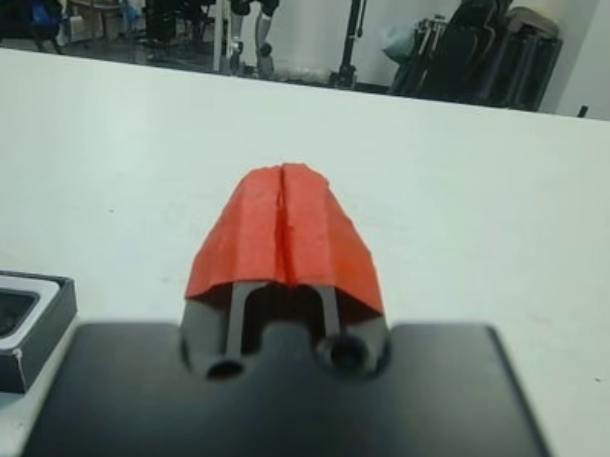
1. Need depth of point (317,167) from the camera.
41.7 centimeters
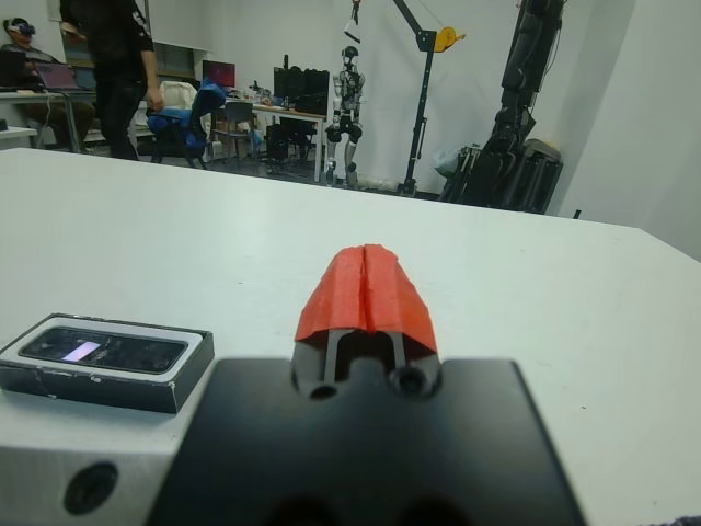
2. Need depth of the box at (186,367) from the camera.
18.2 centimeters
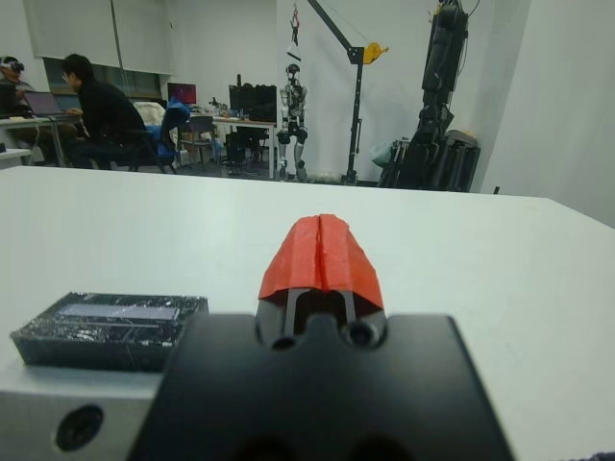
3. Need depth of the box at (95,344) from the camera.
18.1 centimeters
